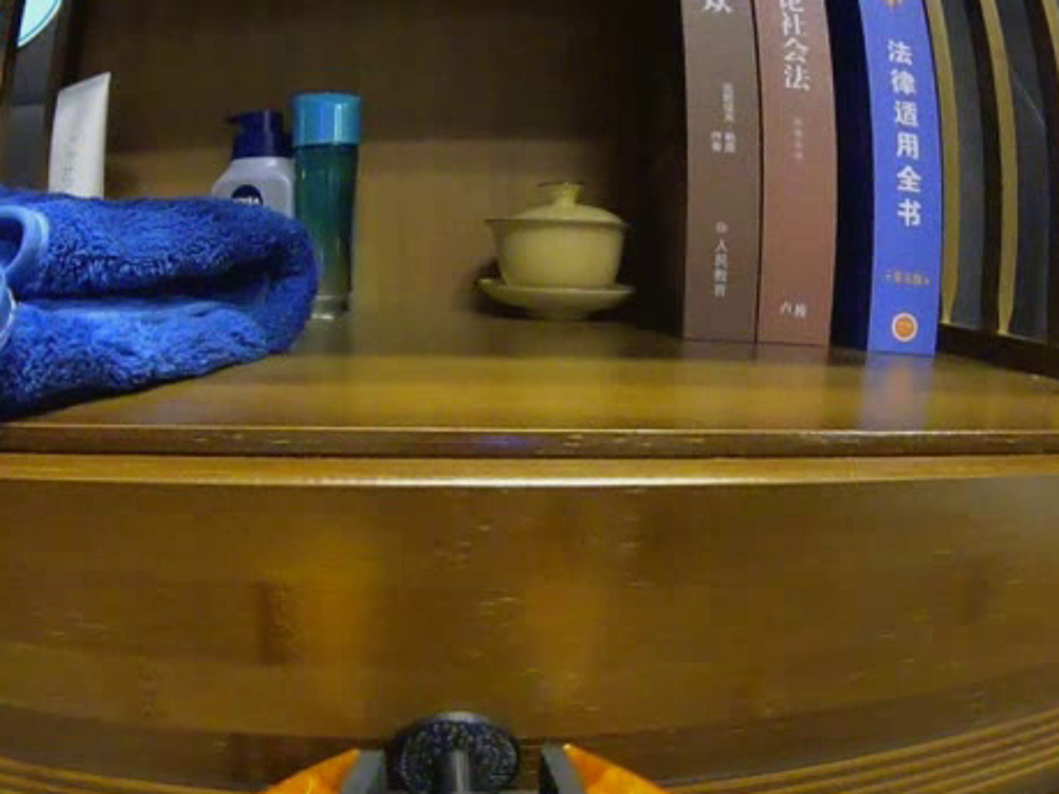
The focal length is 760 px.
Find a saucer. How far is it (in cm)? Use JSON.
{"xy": [559, 303], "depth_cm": 38.6}
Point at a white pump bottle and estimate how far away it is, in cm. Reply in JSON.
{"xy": [252, 162], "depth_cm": 39.2}
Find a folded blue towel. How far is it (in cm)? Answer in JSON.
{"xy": [3, 298], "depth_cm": 12.5}
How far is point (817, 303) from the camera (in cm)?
32.3
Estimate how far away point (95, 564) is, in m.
0.128
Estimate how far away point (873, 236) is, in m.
0.298
